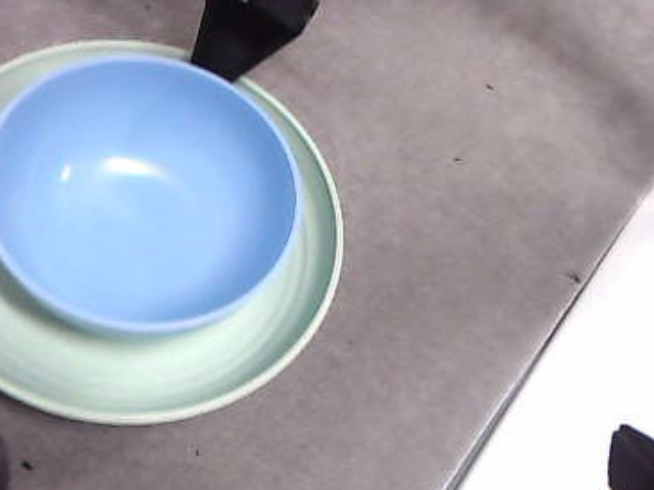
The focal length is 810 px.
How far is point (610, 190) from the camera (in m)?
0.534
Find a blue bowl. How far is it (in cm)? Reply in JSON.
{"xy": [138, 185], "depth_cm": 45.2}
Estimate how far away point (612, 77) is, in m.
0.604
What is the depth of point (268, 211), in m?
0.432
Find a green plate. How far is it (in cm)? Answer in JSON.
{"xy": [70, 372], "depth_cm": 37.6}
